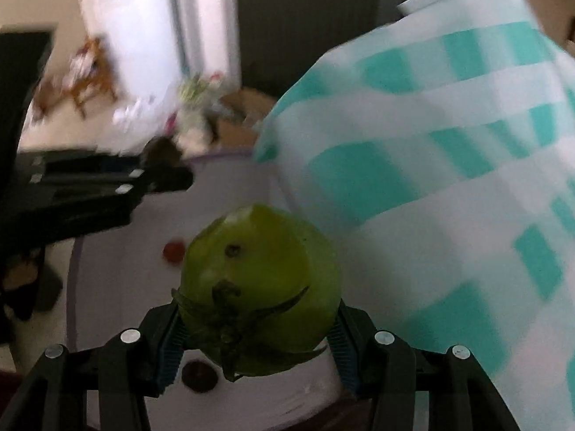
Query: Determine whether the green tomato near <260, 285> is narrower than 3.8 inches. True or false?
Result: True
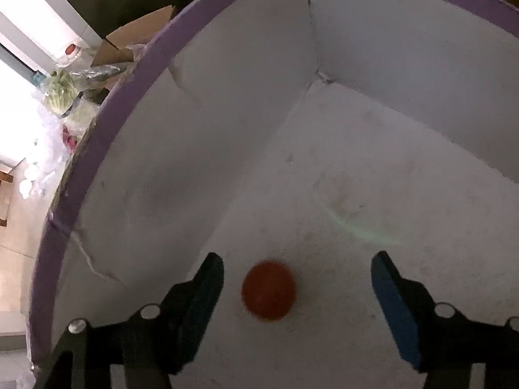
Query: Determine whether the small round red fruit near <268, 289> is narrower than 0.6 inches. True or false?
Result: False
